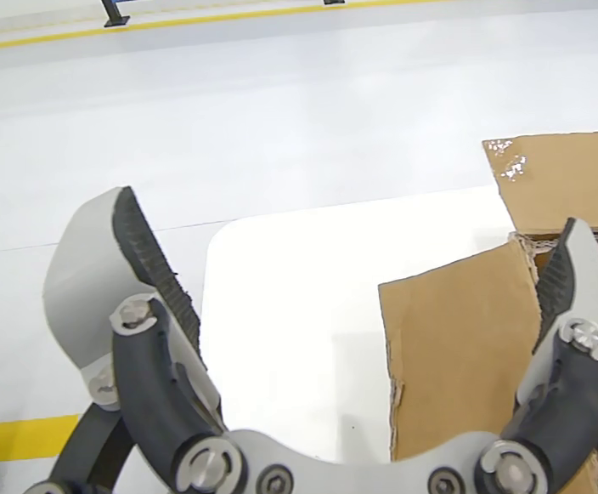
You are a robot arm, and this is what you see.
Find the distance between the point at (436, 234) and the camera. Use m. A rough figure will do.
0.5 m
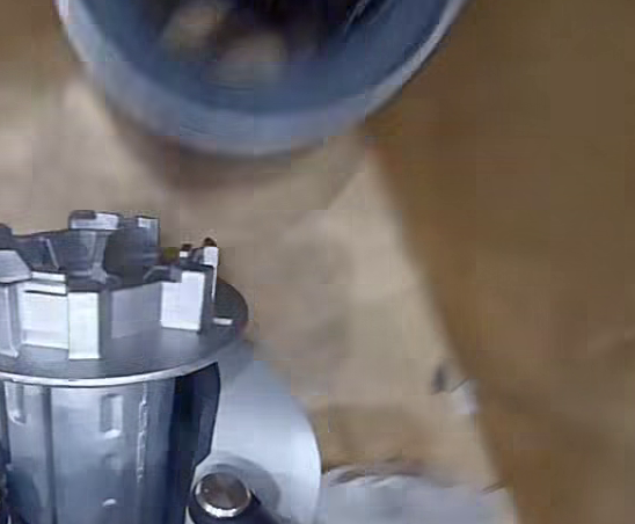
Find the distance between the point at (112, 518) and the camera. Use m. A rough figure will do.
0.1 m
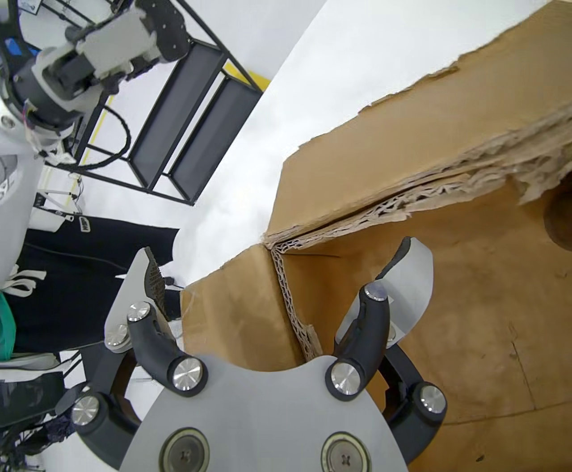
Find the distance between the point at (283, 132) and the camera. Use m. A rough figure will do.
0.3 m
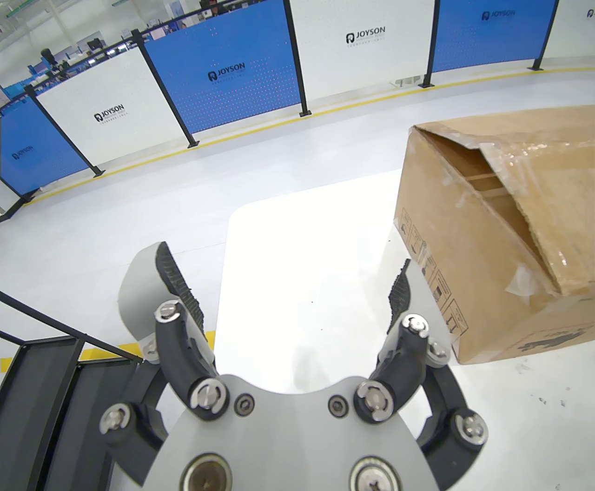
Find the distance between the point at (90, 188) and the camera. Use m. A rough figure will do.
2.6 m
